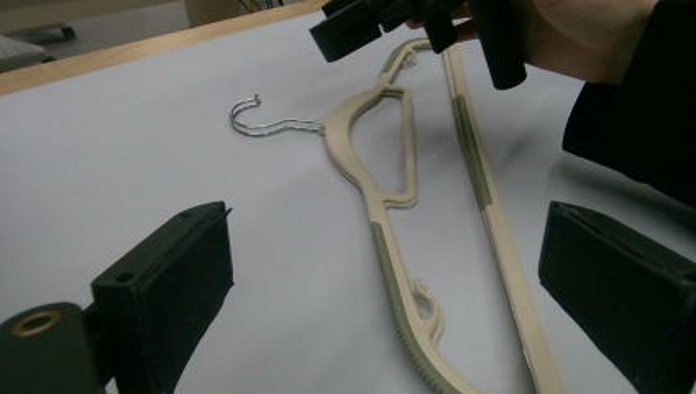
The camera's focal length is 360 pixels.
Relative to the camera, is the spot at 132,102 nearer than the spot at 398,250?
no
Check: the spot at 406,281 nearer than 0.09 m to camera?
no
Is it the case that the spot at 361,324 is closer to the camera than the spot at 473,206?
yes
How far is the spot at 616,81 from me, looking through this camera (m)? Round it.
0.23 m
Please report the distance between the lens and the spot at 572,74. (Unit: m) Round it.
0.24 m
